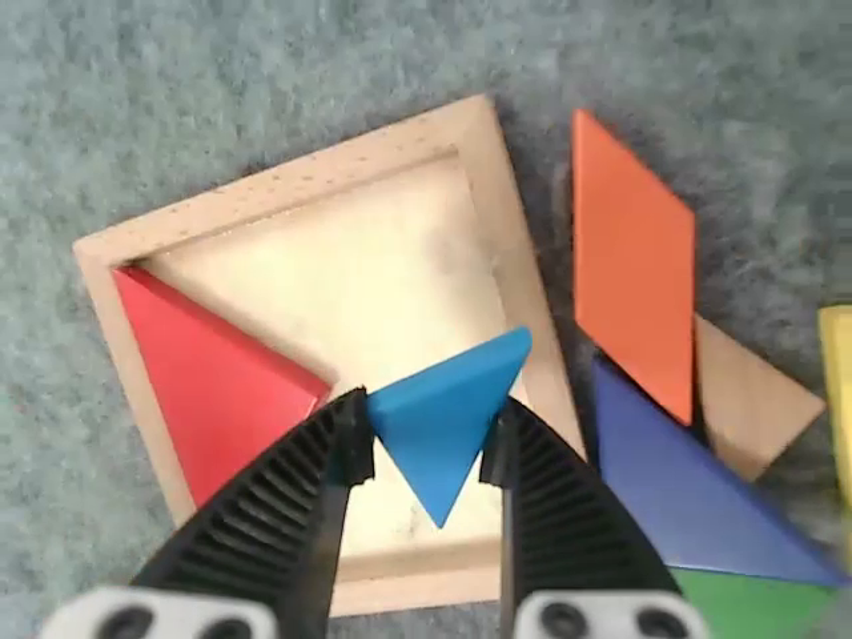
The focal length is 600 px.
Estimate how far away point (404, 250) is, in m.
0.155
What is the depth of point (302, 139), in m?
0.163
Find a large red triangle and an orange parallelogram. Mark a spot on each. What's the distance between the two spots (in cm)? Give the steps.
Large red triangle: at (213, 372), depth ~ 17.2 cm
Orange parallelogram: at (633, 260), depth ~ 13.7 cm
Offset across the image ~ 11.0 cm
Depth offset = 17.2 - 13.7 = 3.5 cm
Distance = sqrt(offset across the image**2 + depth offset**2) = sqrt(11.0**2 + 3.5**2) = 11.5 cm
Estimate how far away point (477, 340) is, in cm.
15.4
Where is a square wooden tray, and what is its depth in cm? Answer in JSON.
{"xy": [286, 193], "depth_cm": 15.7}
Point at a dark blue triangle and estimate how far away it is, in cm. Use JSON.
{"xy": [679, 478], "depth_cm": 13.8}
